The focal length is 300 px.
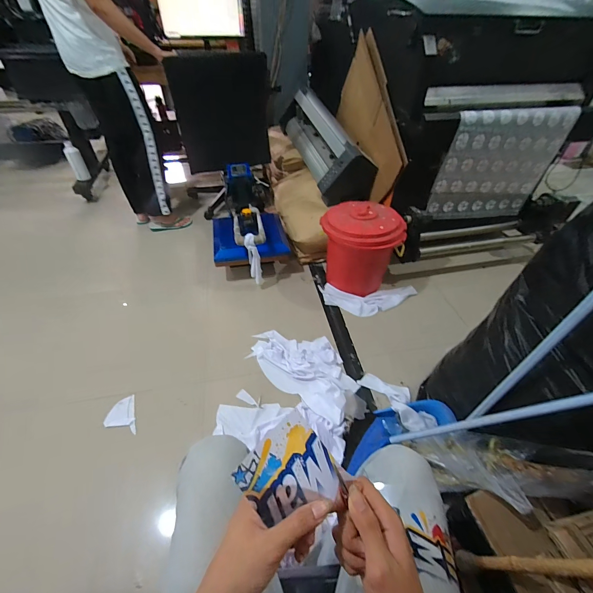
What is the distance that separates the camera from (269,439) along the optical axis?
12.44 inches

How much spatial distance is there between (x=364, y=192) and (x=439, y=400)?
115.8 cm

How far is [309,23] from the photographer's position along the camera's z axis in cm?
202.1

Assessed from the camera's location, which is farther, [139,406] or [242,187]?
[242,187]

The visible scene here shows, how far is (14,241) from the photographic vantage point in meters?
1.730

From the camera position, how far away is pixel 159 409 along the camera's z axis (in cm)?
109.0

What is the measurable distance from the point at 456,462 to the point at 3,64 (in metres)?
2.765

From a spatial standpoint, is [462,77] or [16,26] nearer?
[462,77]

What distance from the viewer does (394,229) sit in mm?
1287

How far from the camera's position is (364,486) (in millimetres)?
315

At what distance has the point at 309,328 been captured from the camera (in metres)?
1.402

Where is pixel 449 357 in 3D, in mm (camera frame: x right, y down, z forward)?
(529, 210, 1037)

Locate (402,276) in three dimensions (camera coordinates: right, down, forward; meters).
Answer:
(0.567, -0.106, 1.606)

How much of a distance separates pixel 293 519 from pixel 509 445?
0.772m

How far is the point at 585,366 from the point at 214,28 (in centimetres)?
263.0

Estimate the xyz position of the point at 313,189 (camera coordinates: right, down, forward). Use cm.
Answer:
(10.4, -64.8, 181.0)

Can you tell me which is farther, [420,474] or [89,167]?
[89,167]

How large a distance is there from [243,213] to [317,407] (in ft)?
3.193

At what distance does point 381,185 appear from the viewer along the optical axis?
1577 millimetres

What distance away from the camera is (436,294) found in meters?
1.504

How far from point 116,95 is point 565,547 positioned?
220.2cm

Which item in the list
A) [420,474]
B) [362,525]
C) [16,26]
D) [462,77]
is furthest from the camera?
[16,26]

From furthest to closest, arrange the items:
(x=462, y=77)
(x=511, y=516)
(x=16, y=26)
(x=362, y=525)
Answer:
(x=16, y=26)
(x=462, y=77)
(x=511, y=516)
(x=362, y=525)
